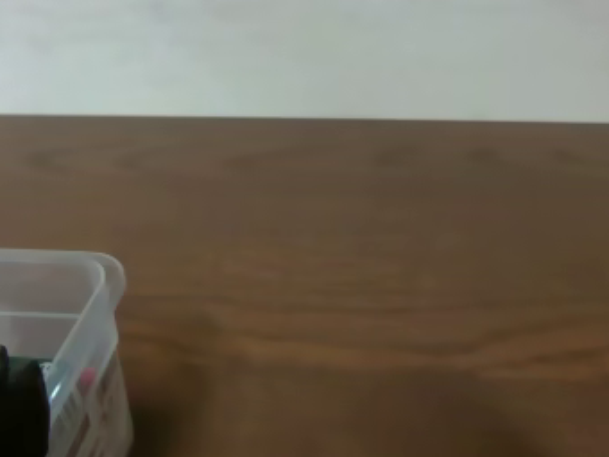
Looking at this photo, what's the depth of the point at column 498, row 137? approximately 22.0 inches
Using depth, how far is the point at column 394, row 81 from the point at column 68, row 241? approximately 13.4 inches
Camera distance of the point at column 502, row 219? approximately 17.3 inches
